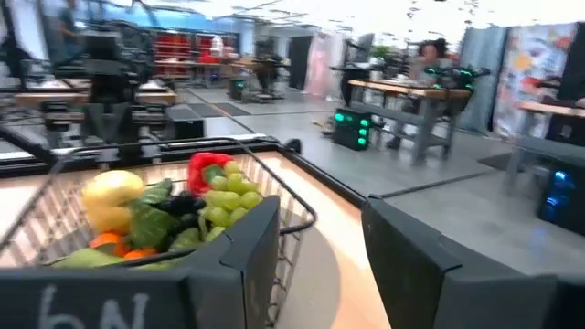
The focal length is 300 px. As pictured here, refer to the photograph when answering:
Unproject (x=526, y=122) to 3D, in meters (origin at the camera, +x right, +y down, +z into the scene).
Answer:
(2.508, -0.453, 3.106)

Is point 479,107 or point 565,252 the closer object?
point 565,252

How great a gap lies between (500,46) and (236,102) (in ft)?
15.673

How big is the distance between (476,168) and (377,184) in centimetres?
171.6

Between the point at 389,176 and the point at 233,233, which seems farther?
the point at 389,176

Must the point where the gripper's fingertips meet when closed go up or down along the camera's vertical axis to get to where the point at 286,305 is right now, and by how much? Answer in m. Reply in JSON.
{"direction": "down", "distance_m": 0.135}

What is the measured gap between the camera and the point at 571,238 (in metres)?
2.467

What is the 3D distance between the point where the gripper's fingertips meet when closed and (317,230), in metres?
0.368

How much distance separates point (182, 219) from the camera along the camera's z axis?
317mm

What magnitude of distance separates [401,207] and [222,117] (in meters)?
3.490

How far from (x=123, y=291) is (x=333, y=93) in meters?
6.725

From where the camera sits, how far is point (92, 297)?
3.3cm

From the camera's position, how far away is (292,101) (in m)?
6.779

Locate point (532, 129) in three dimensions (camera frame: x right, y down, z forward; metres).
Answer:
(2.544, -0.372, 3.078)

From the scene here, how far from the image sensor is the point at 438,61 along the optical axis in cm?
398.1

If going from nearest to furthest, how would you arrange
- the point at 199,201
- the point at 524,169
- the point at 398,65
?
the point at 199,201
the point at 524,169
the point at 398,65

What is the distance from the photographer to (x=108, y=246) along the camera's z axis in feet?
1.057

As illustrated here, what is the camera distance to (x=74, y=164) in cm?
64.5

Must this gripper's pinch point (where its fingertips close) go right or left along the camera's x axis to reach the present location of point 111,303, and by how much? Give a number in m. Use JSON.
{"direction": "left", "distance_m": 0.031}

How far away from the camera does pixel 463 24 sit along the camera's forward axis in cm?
468.2

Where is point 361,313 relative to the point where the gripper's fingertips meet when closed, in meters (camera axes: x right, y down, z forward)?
(0.064, 0.142, 0.204)

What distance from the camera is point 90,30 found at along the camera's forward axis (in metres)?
0.529

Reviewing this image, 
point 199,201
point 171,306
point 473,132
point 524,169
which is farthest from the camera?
point 473,132

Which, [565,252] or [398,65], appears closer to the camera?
[565,252]

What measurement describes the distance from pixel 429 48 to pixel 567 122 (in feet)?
6.107

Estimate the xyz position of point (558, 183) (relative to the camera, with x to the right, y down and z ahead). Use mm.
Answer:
(2430, 171, 2648)

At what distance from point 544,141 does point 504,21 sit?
102.80 inches
